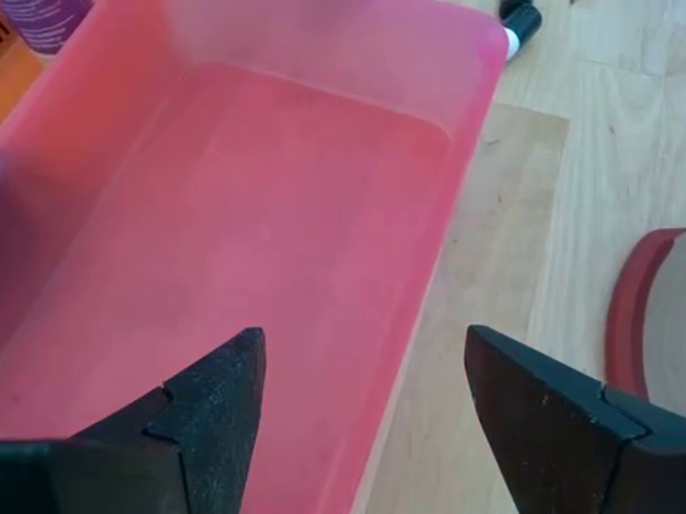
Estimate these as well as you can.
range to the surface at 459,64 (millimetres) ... 227
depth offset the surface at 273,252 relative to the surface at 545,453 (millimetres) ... 159
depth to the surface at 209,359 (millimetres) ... 85
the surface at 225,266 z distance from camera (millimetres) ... 232
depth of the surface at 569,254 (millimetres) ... 234
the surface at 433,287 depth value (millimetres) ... 228
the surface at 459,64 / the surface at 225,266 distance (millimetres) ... 152
